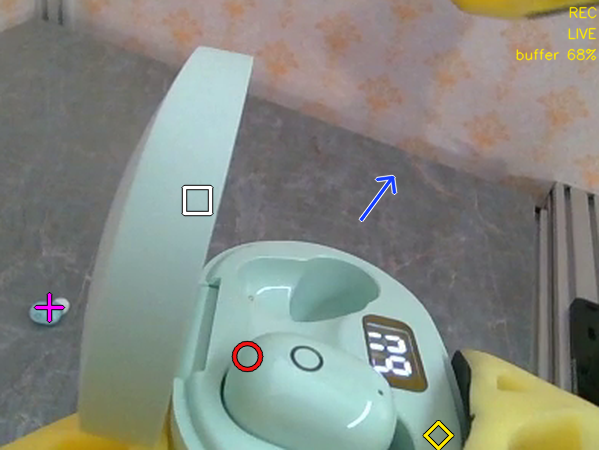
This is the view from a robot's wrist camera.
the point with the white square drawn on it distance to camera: 2.4 in
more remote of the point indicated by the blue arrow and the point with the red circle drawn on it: the point indicated by the blue arrow
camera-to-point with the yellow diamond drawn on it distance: 3.0 in
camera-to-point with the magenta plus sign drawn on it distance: 17.5 in
